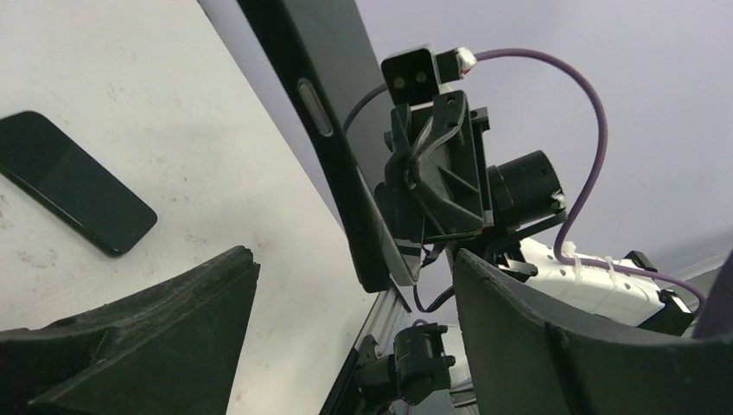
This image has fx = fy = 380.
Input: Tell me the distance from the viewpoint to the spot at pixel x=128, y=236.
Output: About 35 centimetres
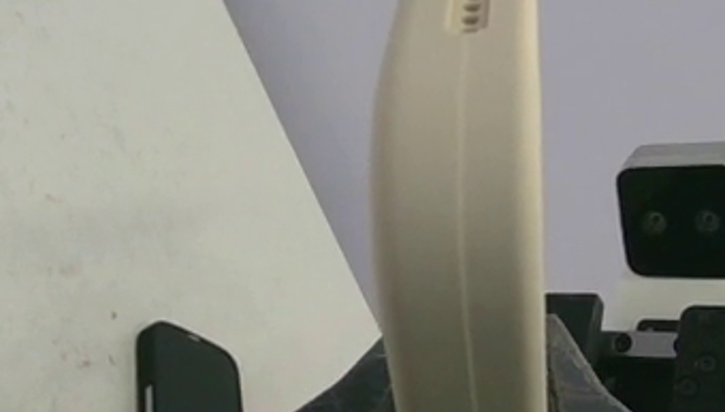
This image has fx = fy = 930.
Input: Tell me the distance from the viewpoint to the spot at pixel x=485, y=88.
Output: About 7 centimetres
